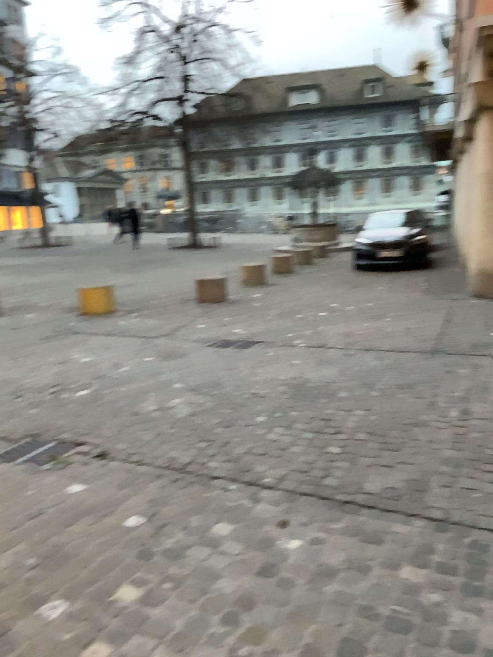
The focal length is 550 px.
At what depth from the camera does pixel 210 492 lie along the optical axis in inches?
111

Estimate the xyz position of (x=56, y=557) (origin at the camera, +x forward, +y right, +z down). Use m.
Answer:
(2.34, -0.80, 1.00)

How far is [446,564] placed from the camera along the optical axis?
2.15 meters

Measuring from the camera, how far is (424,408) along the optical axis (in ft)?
12.3

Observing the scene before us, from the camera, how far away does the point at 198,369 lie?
4.97 m

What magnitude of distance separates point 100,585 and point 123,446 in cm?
139

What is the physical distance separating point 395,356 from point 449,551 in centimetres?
284

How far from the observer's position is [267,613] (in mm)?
1913

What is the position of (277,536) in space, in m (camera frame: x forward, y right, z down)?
(2.40, 0.14, 0.94)

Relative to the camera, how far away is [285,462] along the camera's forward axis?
10.3ft

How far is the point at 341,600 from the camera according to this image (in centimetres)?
197

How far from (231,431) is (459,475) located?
1.43m

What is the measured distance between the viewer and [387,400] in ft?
12.9

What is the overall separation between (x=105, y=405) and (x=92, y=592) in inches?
88.0

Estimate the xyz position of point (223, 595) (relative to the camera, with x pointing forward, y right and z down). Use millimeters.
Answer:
(2020, -81, 1009)

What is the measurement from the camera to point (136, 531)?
2506 mm

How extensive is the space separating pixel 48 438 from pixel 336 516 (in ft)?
6.86
